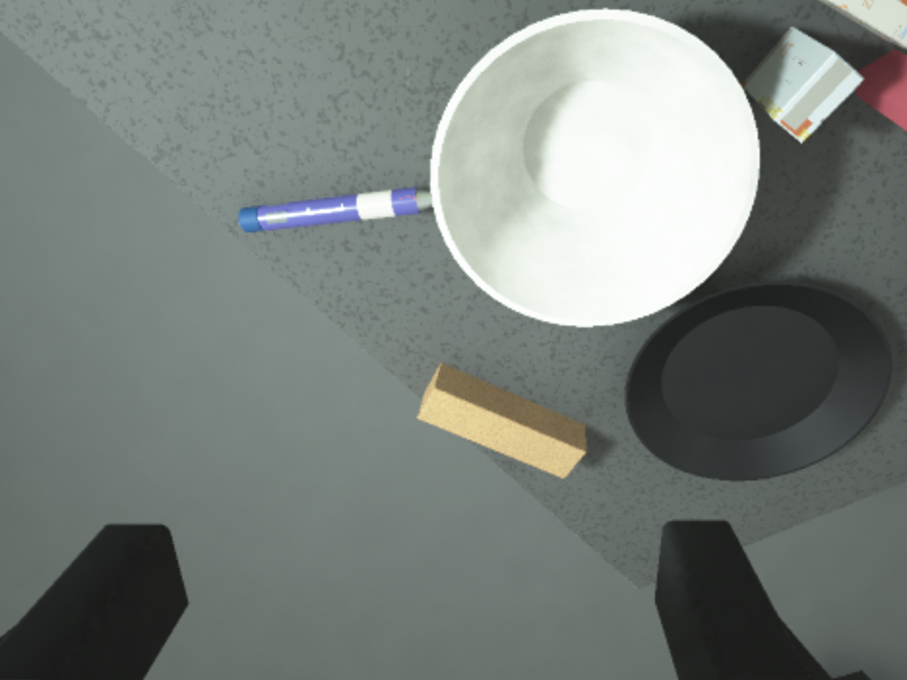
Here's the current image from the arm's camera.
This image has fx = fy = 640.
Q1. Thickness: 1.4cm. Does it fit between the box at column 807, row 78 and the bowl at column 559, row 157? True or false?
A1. false

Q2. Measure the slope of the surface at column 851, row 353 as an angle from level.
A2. ~32 degrees

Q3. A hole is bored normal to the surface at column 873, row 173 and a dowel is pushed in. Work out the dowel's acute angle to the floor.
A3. ~90 degrees

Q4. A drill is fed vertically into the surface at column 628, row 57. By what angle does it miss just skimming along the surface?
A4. ~33 degrees

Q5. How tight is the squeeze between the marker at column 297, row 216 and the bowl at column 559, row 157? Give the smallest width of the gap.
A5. ~3.5cm

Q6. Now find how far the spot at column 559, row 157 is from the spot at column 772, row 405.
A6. ~26.3cm

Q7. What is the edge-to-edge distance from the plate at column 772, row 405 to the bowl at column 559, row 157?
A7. ~5.8cm

